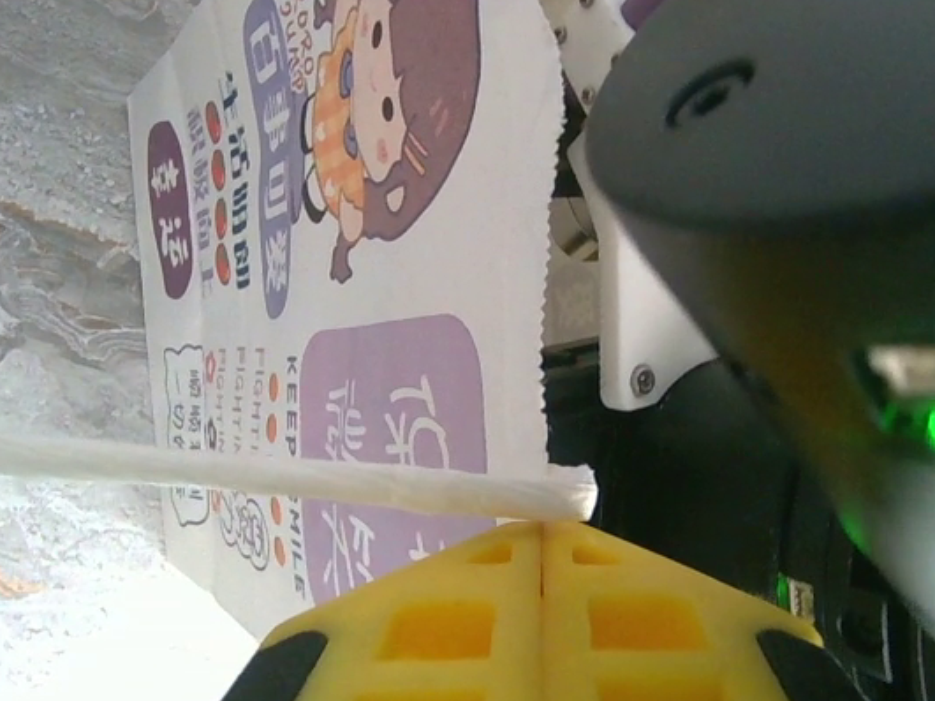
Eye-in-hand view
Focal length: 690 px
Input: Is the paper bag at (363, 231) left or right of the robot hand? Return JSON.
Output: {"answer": "left"}
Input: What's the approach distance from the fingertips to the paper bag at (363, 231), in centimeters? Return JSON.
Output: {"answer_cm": 6.9}
